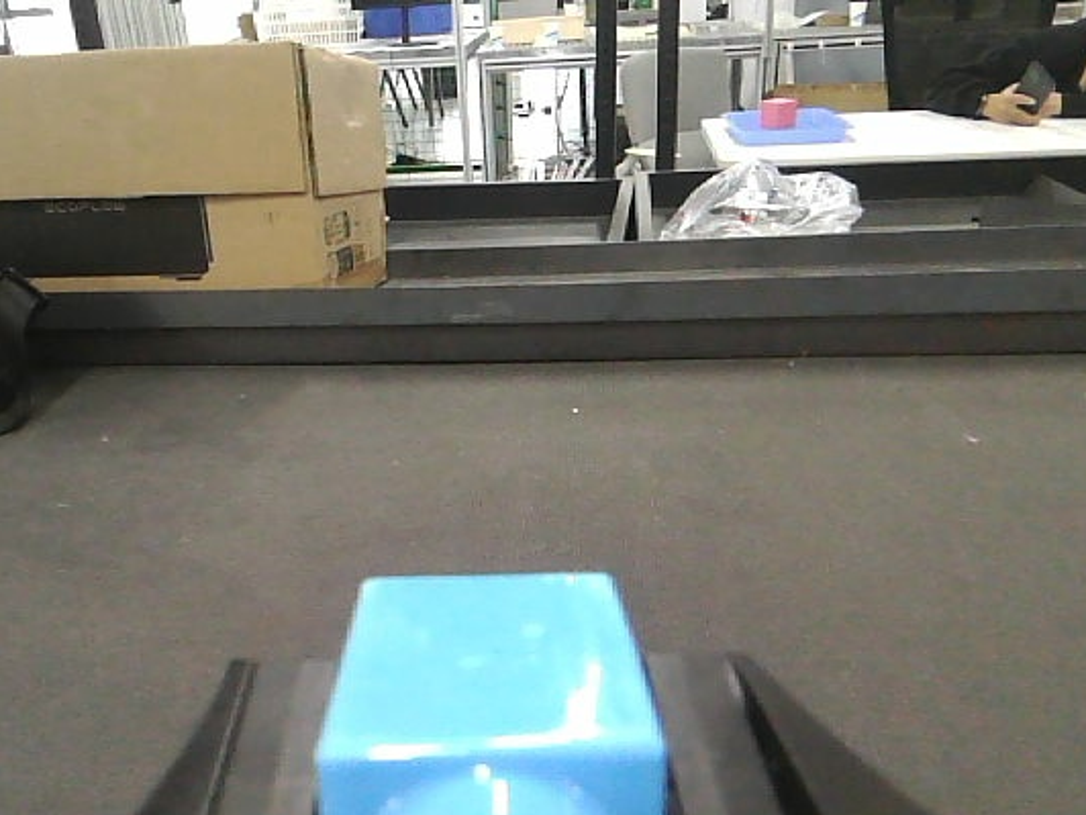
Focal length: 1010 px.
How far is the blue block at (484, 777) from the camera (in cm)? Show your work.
Real size ≈ 2.9 cm
Opposite edges: (319, 777), (664, 777)
Apparent size = 664 − 319 = 345 px
Distance = focal length × real size / apparent size = 1010 × 2.9 / 345 = 8.5 cm
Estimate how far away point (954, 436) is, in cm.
75.5
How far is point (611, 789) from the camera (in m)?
0.09
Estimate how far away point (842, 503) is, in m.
0.68
